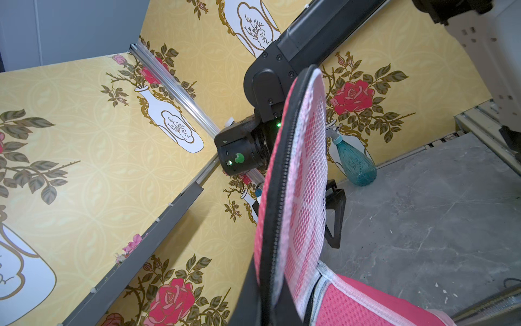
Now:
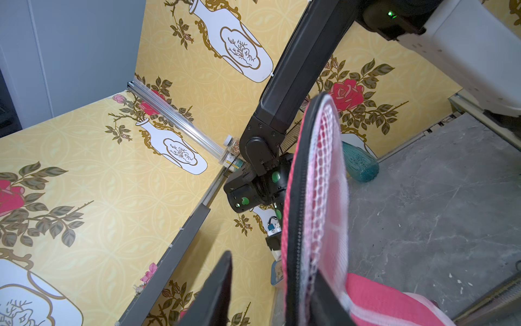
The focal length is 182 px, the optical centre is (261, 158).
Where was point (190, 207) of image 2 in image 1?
[182, 184]
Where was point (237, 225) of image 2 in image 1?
[226, 210]
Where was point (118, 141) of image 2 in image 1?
[113, 103]
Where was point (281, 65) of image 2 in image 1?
moved
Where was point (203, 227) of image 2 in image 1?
[192, 207]
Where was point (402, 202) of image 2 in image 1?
[395, 210]
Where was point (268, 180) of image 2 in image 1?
moved
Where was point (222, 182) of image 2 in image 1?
[216, 165]
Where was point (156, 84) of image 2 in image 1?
[160, 51]
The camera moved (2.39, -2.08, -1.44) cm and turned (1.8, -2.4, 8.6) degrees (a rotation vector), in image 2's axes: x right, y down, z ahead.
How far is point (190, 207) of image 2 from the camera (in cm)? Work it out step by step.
In image 1: (182, 184)
Lens distortion: small
Without the rotation = (182, 184) rotated by (-1.8, 2.4, -8.6) degrees = (196, 200)
Disparity in y = 200 - 207 = -7 px, too small to triangulate
Depth by eye: about 70.3 cm
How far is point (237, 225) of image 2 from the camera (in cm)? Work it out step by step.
In image 1: (226, 210)
Lens distortion: small
Without the rotation = (226, 210) rotated by (-1.8, 2.4, -8.6) degrees = (242, 220)
Disparity in x = 242 - 237 = 5 px, too small to triangulate
Depth by eye: about 77.9 cm
